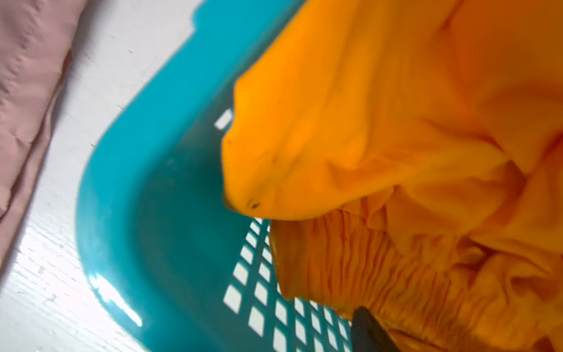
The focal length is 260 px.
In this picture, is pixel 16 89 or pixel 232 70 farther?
pixel 16 89

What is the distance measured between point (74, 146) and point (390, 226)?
0.186 metres

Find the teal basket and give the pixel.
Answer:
(157, 205)

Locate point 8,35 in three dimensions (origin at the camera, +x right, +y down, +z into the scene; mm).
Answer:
(-140, -67, 130)

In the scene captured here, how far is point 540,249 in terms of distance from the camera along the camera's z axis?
12.9cm

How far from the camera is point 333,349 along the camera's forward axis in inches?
4.40

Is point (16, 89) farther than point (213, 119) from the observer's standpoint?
Yes

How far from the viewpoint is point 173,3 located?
0.516 ft

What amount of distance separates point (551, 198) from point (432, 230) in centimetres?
5.1

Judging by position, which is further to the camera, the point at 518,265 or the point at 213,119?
the point at 518,265

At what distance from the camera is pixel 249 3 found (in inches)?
2.30

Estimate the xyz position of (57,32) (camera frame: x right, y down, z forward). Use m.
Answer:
(-0.121, -0.072, 0.137)

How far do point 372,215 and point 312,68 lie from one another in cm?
9.5

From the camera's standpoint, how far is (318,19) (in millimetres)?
62

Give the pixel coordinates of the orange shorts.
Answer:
(431,105)

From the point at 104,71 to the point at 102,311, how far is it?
0.137m

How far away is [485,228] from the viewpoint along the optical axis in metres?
0.133

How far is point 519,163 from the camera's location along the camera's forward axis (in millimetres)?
123

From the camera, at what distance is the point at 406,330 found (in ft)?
0.472
